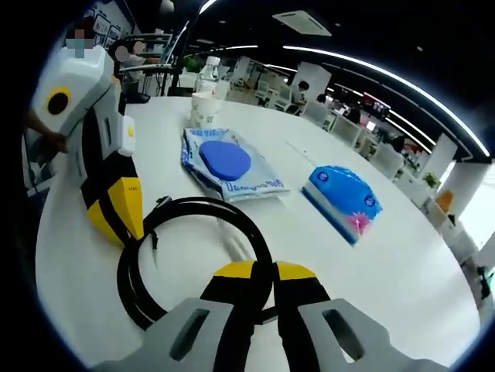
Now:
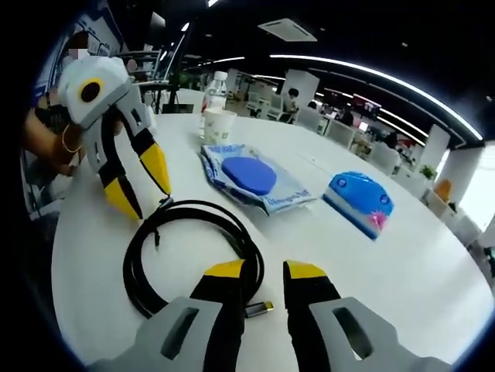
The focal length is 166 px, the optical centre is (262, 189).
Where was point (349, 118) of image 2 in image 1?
[357, 115]
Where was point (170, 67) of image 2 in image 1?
[173, 52]
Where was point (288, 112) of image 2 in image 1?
[295, 104]
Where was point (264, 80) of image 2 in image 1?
[276, 70]
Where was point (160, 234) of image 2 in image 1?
moved
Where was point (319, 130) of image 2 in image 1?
[326, 125]
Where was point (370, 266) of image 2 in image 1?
[339, 274]
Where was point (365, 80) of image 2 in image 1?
[378, 80]
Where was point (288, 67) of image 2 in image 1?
[301, 59]
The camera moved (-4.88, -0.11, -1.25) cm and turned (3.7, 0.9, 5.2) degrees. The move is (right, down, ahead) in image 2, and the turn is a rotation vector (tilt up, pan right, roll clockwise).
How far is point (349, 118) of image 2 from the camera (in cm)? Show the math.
Same point in image 1: (357, 115)
Lens distortion: too large to triangulate
Depth by eye: about 259.6 cm
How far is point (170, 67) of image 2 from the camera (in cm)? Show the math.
Same point in image 1: (173, 52)
Lens distortion: too large to triangulate
Depth by eye: about 56.2 cm
